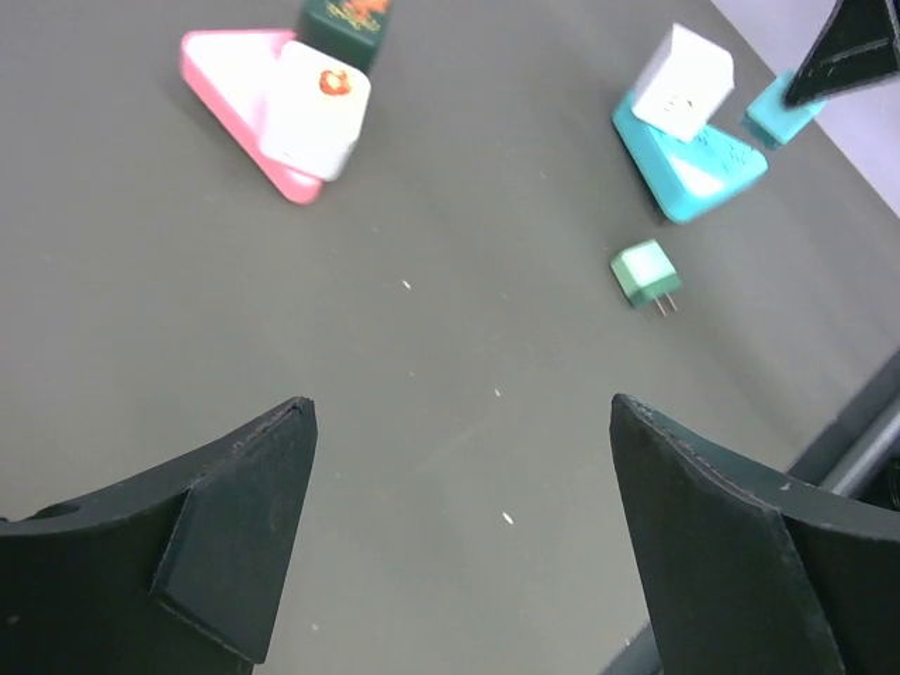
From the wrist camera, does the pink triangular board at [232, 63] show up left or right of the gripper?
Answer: left
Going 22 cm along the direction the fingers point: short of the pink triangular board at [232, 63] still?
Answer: Yes.
